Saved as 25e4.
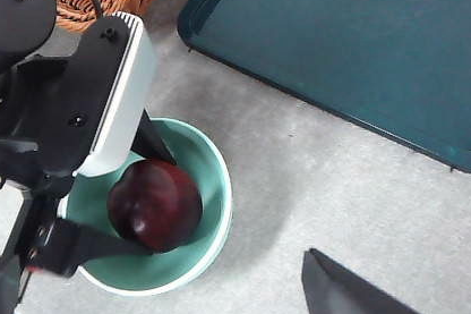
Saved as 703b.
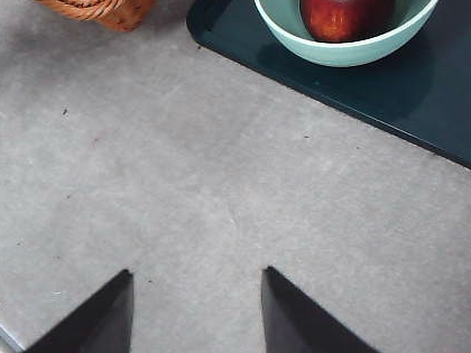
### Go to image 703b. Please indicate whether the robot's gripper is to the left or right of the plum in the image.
left

